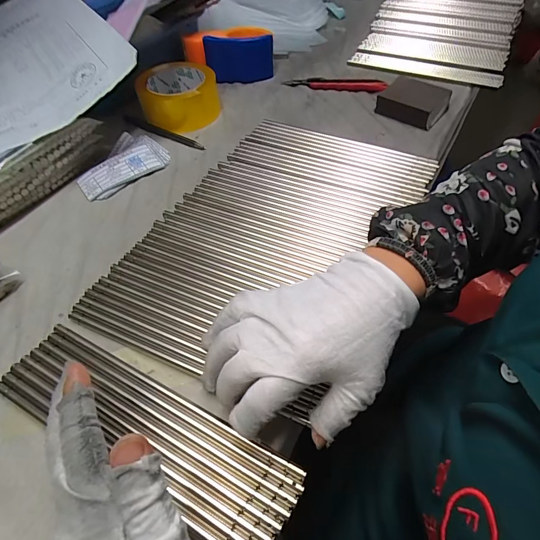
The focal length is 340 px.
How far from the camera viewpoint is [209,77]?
46.6cm

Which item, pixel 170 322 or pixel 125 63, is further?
pixel 125 63

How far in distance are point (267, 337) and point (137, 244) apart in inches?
7.62

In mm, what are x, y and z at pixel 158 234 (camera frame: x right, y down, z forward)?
(-114, -37, 347)

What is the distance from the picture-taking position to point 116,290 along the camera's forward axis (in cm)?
31.0

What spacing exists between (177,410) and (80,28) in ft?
1.543

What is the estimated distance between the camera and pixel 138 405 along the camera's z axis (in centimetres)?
25.0

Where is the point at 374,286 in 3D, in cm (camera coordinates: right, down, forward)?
(6.6, 1.0, 21.7)

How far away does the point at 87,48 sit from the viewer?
397 millimetres

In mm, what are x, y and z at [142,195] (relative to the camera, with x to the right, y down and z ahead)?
(-145, -84, 386)

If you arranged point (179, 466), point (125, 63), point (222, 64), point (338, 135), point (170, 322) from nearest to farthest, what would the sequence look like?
point (179, 466) < point (170, 322) < point (125, 63) < point (338, 135) < point (222, 64)

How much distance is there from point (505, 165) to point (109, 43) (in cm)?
41.6

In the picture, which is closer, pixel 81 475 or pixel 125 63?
pixel 81 475

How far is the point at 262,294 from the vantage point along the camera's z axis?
24.1 centimetres

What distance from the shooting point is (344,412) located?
0.212 m

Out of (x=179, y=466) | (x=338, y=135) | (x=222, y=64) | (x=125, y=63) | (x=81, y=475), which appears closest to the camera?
(x=81, y=475)

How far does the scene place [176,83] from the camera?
0.495 metres

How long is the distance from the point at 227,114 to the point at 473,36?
46.2 cm

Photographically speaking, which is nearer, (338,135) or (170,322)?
(170,322)

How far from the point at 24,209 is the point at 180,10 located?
367 mm

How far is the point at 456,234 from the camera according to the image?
9.05 inches

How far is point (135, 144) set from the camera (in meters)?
0.428
